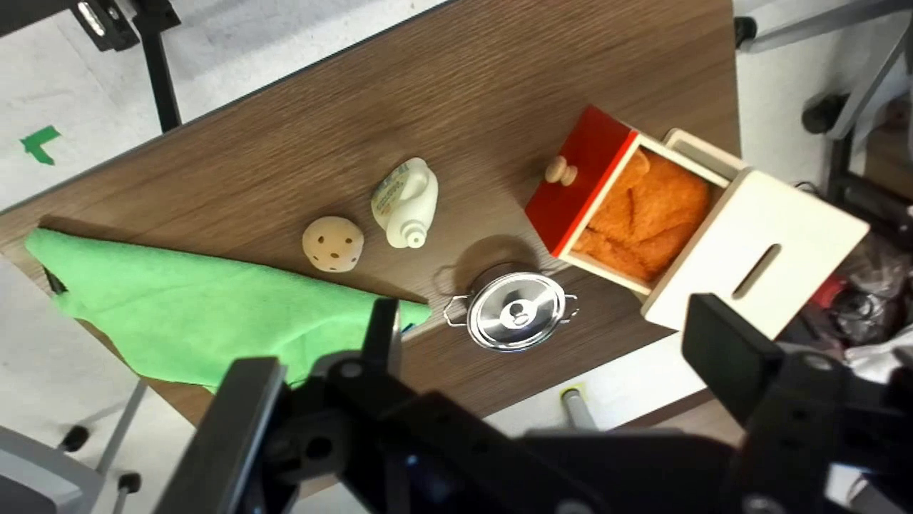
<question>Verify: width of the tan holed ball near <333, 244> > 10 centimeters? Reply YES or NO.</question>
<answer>NO</answer>
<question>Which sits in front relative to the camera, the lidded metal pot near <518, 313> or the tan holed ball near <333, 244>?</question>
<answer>That's the tan holed ball.</answer>
